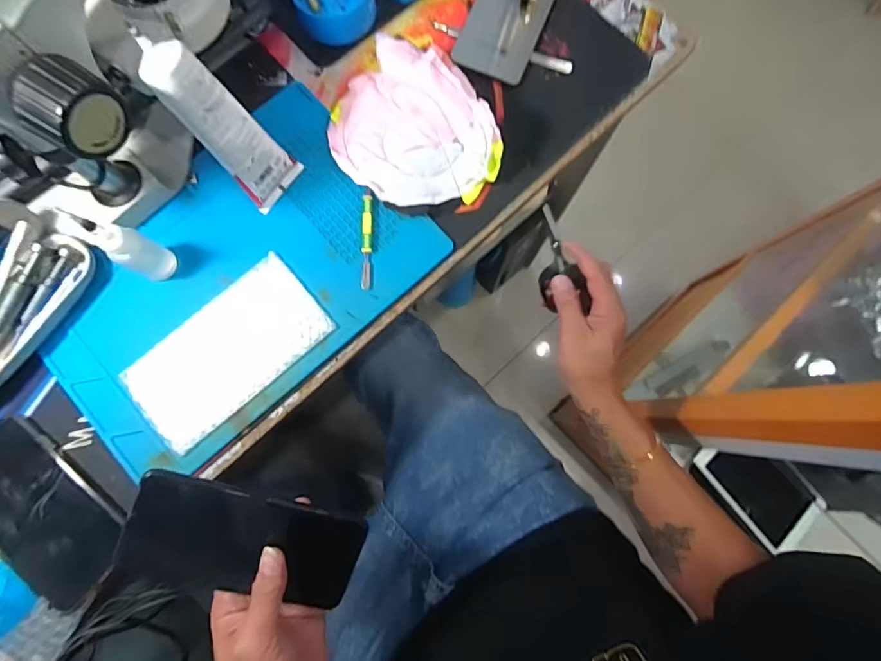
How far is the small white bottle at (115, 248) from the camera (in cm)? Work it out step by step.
Edges: (51, 210), (176, 272)
Actual span ≈ 11.1 cm
Span in the image = √((176 − 51)² + (272 − 210)²) = 140 px
Focal length ≈ 480 px
Distance = focal length × actual span / span in the image = 480 × 11.1 / 140 = 38.1 cm
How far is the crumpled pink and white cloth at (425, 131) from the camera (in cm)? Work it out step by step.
Edges: (326, 131), (500, 131)
Actual span ≈ 15.7 cm
Span in the image = 500 − 326 = 174 px
Distance = focal length × actual span / span in the image = 480 × 15.7 / 174 = 43.3 cm
